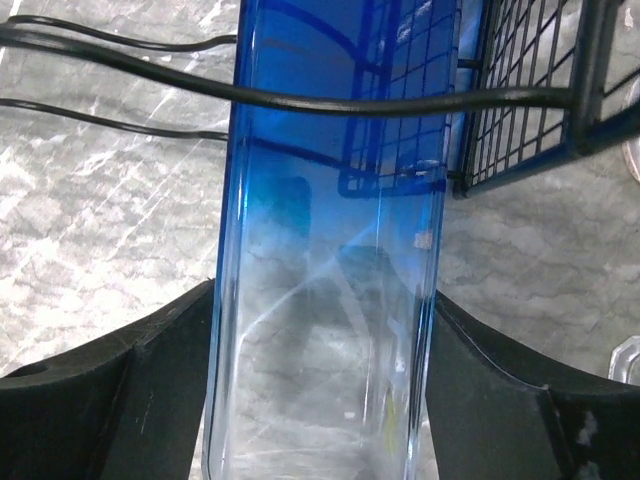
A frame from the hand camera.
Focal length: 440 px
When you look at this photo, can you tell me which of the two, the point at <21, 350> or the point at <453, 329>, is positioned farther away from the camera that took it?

point at <21, 350>

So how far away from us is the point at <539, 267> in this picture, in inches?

7.1

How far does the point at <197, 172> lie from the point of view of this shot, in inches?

7.8

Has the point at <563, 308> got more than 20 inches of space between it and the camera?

nope

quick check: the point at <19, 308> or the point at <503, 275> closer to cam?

point at <503, 275>

